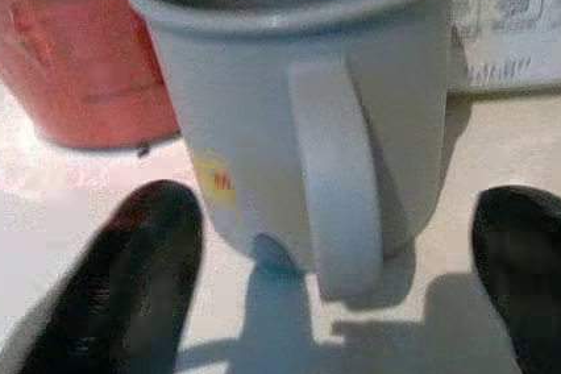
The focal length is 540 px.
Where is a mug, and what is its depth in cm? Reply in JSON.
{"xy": [300, 29], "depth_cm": 10.1}
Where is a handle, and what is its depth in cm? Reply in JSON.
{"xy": [335, 154], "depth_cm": 9.5}
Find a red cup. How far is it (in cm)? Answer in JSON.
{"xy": [40, 3], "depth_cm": 16.7}
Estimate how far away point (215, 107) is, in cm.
12.0
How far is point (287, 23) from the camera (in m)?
0.101
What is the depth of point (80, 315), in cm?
6.4
